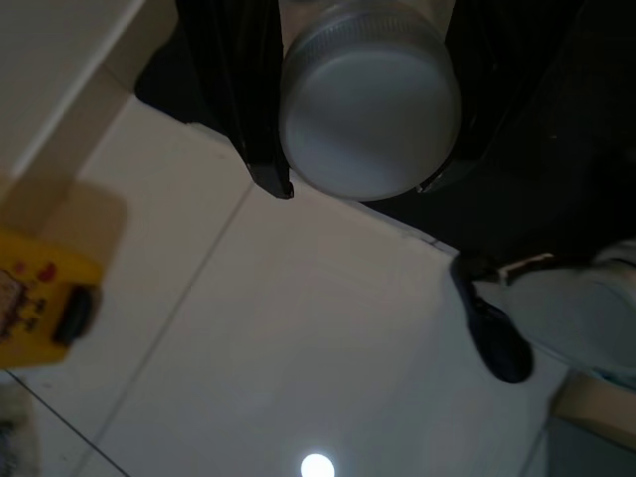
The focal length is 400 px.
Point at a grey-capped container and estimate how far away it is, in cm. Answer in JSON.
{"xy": [372, 109], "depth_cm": 7.6}
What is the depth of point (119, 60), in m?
0.763
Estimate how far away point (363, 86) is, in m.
0.073
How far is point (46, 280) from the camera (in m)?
0.592
